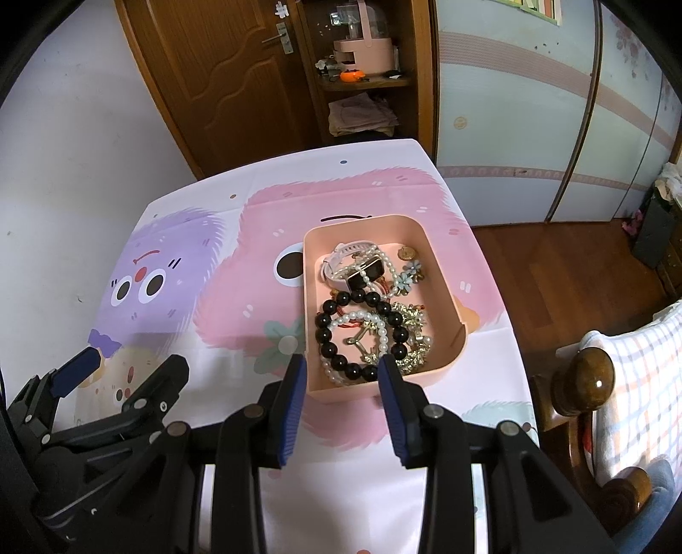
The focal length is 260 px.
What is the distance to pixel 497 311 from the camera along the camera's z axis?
0.794ft

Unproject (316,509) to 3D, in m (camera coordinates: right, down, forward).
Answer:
(-0.022, 0.188, 0.169)

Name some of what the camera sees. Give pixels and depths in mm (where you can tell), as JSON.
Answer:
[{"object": "wooden chair post", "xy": [584, 383]}, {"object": "pink-strapped watch", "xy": [362, 270], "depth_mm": 252}, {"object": "black bead bracelet", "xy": [341, 328]}, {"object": "pink tray", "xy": [439, 260]}]

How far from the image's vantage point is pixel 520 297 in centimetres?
93.6

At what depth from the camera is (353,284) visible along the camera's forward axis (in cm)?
25.8

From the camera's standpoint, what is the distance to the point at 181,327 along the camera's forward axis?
0.29 meters

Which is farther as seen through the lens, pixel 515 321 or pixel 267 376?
pixel 515 321

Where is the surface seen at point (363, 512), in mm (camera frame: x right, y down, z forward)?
(18, 186, 163)

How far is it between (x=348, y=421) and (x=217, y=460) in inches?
7.00

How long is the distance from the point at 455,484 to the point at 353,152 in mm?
517

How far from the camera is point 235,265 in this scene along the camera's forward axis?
0.34m

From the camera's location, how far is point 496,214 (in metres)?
1.08

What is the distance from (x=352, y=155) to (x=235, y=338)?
38.0cm

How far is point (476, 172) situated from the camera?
876mm

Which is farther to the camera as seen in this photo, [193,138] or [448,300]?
[193,138]

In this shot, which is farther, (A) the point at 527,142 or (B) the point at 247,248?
(A) the point at 527,142

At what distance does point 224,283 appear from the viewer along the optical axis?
320 millimetres

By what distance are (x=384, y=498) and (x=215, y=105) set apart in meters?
1.68
